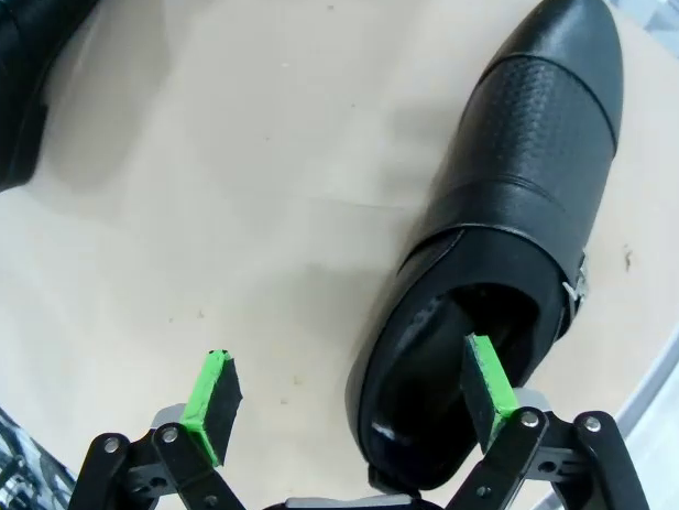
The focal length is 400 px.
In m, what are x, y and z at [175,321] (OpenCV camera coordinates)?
(-0.114, 0.046, 0.261)

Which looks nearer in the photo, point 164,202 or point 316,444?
point 164,202

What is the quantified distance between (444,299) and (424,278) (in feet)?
0.04

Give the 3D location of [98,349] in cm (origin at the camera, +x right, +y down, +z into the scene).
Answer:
(-19.8, 7.6, 28.1)

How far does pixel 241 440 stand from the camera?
27.6 cm

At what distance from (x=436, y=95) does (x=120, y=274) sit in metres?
0.24

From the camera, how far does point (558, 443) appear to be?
0.272ft

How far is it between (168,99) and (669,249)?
1.115ft

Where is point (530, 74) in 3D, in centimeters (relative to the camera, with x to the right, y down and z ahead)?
(8.6, -8.2, 15.4)

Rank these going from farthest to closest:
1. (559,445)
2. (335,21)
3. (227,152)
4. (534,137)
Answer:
(227,152), (335,21), (534,137), (559,445)

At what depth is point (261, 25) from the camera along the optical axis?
8.25 inches

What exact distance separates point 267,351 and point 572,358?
20.1 cm

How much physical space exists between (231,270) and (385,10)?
18.2cm

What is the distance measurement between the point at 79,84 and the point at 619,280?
397 millimetres

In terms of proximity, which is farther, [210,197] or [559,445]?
[210,197]

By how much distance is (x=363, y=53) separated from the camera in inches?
8.08

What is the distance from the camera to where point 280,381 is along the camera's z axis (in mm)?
258

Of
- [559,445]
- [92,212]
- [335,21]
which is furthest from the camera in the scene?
[92,212]

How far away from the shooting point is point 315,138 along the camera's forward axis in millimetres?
220

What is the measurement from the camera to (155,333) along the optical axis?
0.27 meters

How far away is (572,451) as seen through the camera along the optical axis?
80mm

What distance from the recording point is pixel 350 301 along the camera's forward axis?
0.779 feet
